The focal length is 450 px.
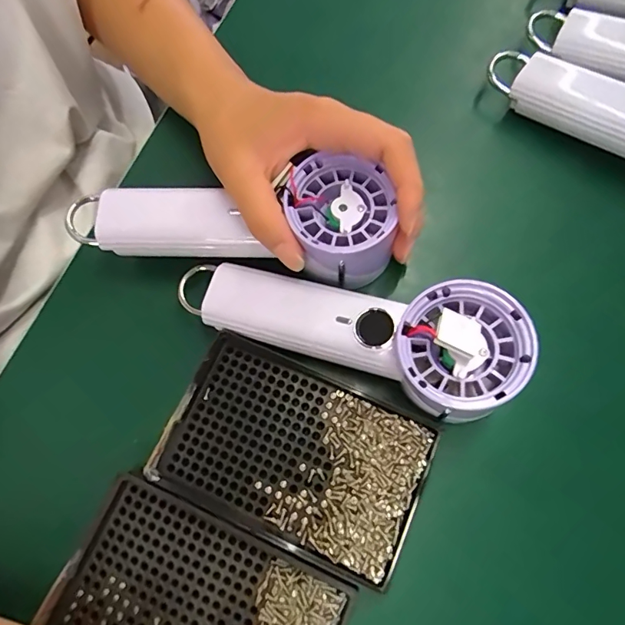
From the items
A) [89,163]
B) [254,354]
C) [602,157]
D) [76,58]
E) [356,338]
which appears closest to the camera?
[356,338]

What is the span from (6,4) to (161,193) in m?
0.153

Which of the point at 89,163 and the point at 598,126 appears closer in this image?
the point at 598,126

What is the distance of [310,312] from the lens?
24.9 centimetres

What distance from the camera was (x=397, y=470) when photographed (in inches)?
9.46

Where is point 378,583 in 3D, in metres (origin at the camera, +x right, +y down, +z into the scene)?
(0.033, 0.135, 0.225)

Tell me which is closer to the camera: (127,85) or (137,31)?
(137,31)

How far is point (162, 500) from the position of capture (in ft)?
0.808

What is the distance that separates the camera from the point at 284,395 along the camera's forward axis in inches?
10.19

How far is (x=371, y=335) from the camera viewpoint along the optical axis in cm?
23.7

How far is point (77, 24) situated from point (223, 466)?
0.315 meters

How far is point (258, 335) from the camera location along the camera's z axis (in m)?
0.258

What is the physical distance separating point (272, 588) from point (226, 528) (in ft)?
0.123

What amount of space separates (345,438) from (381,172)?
0.148 m

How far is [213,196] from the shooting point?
0.262 meters

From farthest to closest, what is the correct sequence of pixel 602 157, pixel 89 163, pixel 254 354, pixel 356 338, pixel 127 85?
1. pixel 127 85
2. pixel 89 163
3. pixel 602 157
4. pixel 254 354
5. pixel 356 338

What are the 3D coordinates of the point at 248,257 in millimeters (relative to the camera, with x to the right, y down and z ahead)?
(-38, -33, 269)

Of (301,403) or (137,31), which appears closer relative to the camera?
(301,403)

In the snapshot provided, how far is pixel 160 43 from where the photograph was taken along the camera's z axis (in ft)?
0.961

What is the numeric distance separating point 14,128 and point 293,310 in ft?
0.782

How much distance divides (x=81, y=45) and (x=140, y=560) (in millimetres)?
343

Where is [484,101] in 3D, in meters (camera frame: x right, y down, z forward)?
(0.123, -0.151, 0.323)

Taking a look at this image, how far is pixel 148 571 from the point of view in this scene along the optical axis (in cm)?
23.7
